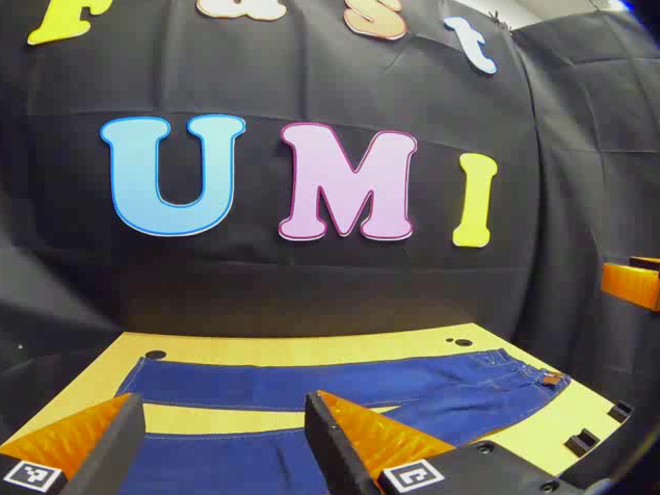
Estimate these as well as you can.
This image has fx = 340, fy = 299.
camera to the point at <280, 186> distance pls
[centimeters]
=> Estimated at 80.6 centimeters.
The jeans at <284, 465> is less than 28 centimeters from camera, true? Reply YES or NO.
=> NO
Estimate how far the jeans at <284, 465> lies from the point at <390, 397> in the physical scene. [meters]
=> Roughly 0.306 meters in a straight line.
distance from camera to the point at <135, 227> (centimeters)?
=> Depth: 70.1 centimeters.
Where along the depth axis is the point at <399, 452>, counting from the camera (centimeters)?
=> About 9.4 centimeters from the camera.
